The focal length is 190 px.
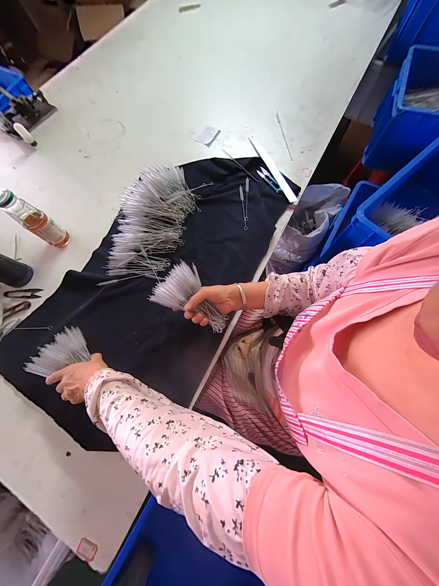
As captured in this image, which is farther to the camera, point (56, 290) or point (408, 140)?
point (408, 140)

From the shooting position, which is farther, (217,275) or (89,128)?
(89,128)

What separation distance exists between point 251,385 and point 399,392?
1.197 feet

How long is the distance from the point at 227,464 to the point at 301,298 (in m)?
0.32

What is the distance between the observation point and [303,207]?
960 millimetres

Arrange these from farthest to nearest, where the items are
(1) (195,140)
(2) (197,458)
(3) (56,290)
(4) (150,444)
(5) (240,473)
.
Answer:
(1) (195,140) → (3) (56,290) → (4) (150,444) → (2) (197,458) → (5) (240,473)

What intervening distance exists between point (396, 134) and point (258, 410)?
3.705ft

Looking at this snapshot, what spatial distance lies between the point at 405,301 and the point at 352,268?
0.429 feet

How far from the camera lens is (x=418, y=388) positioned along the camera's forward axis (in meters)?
0.15

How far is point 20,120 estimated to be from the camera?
2.423ft

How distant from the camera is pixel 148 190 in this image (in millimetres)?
571

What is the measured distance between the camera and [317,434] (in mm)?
208

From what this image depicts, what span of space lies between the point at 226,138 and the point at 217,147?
0.04m

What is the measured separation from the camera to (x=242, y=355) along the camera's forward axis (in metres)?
0.51

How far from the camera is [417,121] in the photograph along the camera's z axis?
2.353ft

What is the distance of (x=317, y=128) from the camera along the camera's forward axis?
701mm

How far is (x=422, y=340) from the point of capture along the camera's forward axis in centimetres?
16.2

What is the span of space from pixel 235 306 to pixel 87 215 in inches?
22.53

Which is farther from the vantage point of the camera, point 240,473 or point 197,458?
point 197,458

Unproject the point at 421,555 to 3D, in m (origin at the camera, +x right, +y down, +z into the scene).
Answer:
(0.111, 0.144, 0.106)

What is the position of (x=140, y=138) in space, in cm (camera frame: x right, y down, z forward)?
(-27.5, -54.0, 67.5)

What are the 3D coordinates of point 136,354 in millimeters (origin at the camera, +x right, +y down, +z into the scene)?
(-198, 145, 459)

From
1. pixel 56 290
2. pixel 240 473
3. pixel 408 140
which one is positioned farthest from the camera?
pixel 408 140
